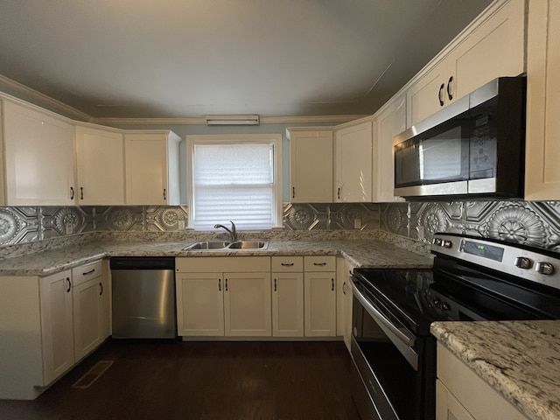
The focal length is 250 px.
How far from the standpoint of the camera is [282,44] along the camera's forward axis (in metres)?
1.67

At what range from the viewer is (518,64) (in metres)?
0.91

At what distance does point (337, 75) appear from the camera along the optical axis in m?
2.08

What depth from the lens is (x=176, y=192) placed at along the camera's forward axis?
293cm

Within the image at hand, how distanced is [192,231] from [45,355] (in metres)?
1.60

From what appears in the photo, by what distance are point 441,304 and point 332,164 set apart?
183 centimetres

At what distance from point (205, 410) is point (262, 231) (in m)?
1.76

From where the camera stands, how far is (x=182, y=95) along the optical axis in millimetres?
2420

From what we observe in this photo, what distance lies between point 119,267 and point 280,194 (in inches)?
72.3

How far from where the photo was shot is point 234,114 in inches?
114

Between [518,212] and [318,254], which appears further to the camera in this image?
[318,254]

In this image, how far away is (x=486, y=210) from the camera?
1476 mm

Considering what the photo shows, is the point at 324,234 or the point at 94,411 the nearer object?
the point at 94,411

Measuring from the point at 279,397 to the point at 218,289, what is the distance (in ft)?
3.38

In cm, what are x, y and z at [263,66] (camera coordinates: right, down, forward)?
(-13, -112, 194)

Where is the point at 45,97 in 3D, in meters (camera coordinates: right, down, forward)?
(-2.31, -1.11, 2.44)

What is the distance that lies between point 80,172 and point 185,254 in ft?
4.47

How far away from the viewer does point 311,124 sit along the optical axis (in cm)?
304

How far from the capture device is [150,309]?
2.38m

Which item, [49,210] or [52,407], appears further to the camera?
[49,210]

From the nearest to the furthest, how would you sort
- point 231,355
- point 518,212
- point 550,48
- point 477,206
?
point 550,48, point 518,212, point 477,206, point 231,355

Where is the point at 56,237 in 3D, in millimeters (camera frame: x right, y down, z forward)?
(-2287, 282, 2531)

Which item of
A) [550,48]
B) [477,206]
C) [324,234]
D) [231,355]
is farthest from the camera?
[324,234]
